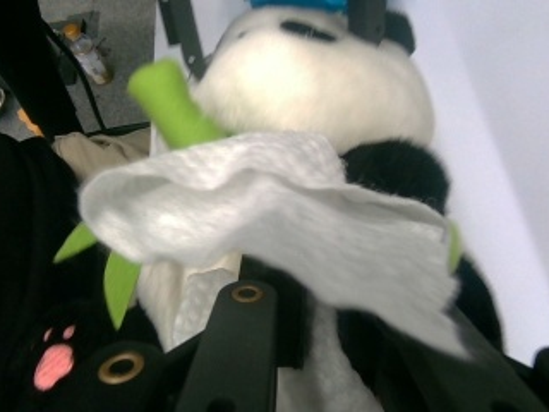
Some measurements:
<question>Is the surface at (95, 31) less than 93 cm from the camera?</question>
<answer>no</answer>
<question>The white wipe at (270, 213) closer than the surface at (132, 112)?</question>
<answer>yes</answer>
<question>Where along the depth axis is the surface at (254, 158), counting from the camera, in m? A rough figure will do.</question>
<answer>around 0.08 m</answer>
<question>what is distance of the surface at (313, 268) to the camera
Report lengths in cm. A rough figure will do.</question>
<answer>around 8 cm</answer>
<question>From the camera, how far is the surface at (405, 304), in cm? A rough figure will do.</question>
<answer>around 7 cm</answer>
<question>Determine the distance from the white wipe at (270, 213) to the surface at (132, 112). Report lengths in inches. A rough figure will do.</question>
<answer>around 47 in</answer>
